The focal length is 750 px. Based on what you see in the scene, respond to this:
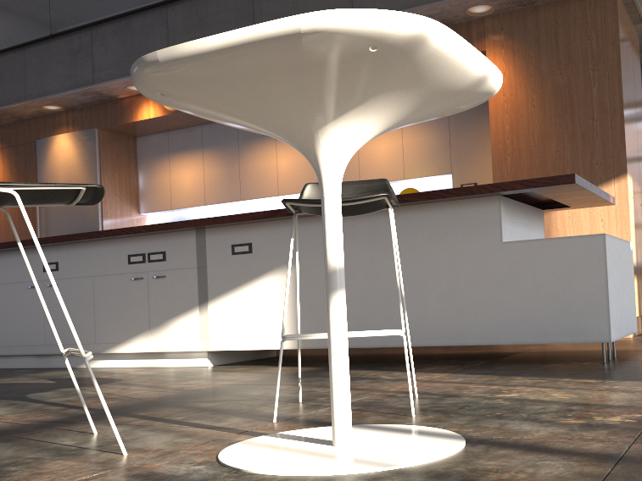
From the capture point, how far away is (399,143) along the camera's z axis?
7.27m

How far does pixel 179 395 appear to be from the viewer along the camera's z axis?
337cm

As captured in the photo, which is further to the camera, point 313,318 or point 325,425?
point 313,318

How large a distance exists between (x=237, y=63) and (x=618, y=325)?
2924mm

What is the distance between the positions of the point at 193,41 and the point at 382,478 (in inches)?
39.6

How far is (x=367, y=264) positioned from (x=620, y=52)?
2.90 m

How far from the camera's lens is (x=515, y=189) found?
12.5ft

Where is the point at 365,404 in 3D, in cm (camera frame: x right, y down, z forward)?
(16, 59, 268)

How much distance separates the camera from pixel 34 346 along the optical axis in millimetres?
5820

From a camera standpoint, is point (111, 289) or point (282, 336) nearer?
point (282, 336)

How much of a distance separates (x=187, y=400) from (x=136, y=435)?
32.8 inches

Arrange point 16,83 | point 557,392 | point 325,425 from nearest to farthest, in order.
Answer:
point 325,425, point 557,392, point 16,83

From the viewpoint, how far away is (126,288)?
5.35 metres

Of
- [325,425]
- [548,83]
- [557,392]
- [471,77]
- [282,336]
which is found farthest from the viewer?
[548,83]

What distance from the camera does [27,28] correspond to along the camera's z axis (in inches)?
372

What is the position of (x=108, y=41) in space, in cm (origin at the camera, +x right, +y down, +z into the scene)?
(-212, -199, 787)

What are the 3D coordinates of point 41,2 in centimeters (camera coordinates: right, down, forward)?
(-315, -269, 902)

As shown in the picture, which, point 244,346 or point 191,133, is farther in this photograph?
point 191,133

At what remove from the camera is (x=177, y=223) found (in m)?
4.98

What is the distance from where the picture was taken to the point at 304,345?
458 centimetres

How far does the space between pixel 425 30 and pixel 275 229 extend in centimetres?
323

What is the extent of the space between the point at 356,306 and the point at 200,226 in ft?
3.91

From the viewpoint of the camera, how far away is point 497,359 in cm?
429
